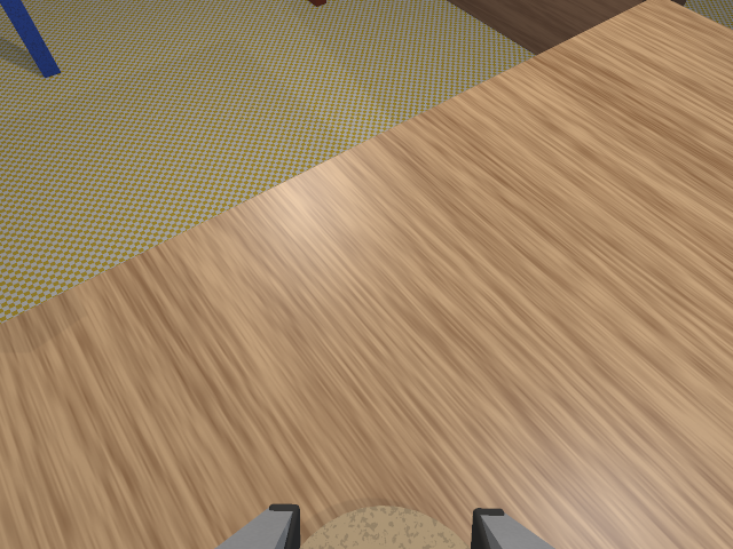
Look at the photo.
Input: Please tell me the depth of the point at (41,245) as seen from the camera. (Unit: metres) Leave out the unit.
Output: 1.149
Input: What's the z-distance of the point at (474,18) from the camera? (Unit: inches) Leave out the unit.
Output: 68.5
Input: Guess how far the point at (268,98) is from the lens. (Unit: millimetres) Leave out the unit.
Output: 1469
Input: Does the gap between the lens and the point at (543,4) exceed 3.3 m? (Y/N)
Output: N
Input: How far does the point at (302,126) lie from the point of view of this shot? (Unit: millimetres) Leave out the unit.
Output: 1401
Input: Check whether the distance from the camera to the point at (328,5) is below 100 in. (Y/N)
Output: Y
